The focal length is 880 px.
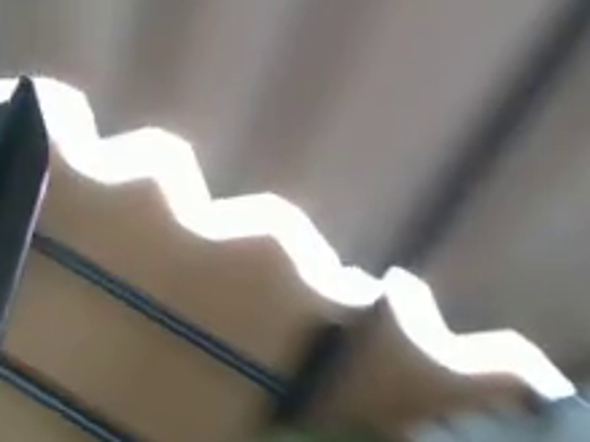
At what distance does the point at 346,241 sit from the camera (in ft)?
3.854

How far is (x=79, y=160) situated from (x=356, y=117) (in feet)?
1.177

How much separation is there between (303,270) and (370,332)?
116mm

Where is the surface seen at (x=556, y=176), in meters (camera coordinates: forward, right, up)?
(1.036, 0.312, 0.053)

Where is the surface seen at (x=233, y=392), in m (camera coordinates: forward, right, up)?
(1.022, -0.070, -0.195)

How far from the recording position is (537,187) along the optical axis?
1.060 meters

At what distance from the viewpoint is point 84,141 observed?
113.6 centimetres

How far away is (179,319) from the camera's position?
104.6 centimetres

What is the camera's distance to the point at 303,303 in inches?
43.61

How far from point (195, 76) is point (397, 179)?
0.933 ft

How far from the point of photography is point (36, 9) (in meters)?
1.088

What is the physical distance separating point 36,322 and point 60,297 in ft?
0.127

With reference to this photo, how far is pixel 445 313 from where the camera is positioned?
1.175 m

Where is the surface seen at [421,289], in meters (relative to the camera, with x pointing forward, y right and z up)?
(1.189, 0.172, -0.092)

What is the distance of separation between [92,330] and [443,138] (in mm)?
464

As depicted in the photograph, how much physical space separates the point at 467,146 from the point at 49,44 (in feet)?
1.804

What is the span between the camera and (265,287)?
3.627 feet

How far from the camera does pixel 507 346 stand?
1.175m
